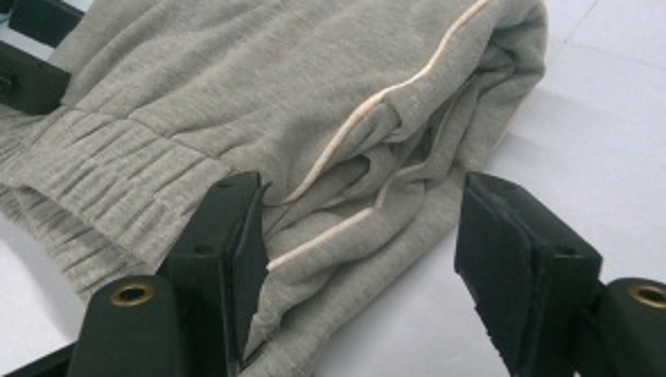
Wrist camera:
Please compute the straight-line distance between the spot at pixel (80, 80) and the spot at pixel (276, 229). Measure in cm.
11.5

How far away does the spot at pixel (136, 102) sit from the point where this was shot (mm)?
185

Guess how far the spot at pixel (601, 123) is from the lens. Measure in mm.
211

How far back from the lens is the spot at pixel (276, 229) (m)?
0.167

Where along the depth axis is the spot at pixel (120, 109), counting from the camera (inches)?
7.2

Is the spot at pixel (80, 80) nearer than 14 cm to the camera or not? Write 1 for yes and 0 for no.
0

